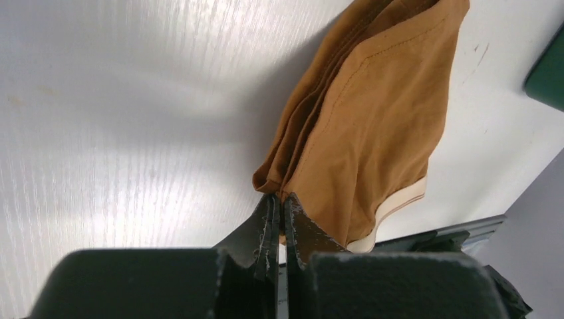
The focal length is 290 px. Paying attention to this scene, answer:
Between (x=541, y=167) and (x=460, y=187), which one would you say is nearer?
(x=460, y=187)

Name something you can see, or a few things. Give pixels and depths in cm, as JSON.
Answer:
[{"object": "cloth", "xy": [372, 119], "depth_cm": 21.0}]

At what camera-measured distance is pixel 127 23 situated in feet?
0.379

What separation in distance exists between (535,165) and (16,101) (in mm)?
718

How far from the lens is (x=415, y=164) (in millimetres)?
265

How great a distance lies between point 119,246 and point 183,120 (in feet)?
0.305

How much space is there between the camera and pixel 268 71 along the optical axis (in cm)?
15.8

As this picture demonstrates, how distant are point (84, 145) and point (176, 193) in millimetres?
57

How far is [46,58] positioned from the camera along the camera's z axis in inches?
4.31

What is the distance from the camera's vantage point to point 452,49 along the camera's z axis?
0.693 ft

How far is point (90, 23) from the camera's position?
0.110m

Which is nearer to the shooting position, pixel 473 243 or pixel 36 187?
pixel 36 187

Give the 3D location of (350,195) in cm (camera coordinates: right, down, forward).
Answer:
(5.1, 2.7, 22.3)

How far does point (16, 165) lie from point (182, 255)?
0.462 feet

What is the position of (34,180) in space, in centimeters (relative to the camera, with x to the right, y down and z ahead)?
(-11.5, 0.9, 13.2)

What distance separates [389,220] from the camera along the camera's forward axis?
0.351 meters

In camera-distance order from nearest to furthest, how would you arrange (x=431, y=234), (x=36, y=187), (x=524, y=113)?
1. (x=36, y=187)
2. (x=524, y=113)
3. (x=431, y=234)

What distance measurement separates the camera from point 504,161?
16.98 inches
